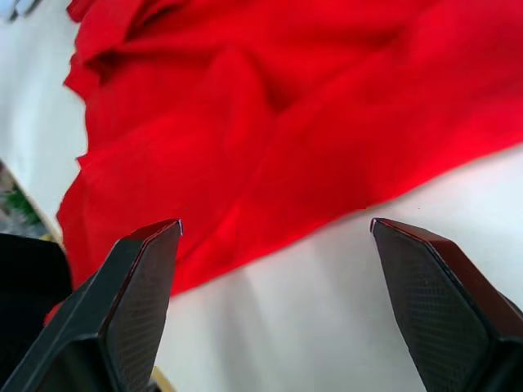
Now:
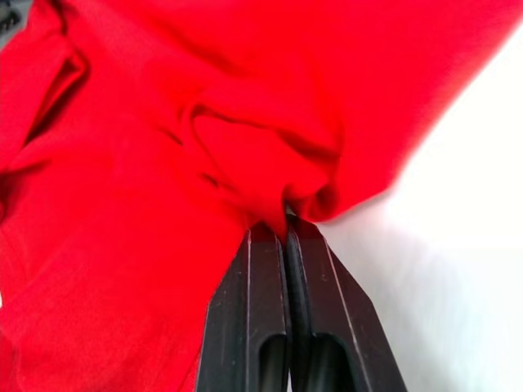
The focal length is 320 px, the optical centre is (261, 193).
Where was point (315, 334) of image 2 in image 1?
on the gripper
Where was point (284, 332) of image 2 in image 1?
on the gripper
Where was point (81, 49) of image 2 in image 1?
out of view
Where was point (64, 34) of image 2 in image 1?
out of view
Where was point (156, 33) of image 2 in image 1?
out of view
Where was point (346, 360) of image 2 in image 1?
on the gripper
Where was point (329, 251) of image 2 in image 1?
on the gripper
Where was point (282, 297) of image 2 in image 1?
on the gripper
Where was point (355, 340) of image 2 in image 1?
on the gripper
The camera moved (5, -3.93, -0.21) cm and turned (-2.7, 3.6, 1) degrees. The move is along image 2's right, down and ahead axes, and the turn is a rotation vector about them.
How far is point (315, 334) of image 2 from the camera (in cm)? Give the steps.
In image 1: it moves with the camera, so can't triangulate
Depth ≈ 5.6 cm
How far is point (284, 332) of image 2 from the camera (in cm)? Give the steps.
In image 1: it moves with the camera, so can't triangulate
Depth ≈ 5.6 cm
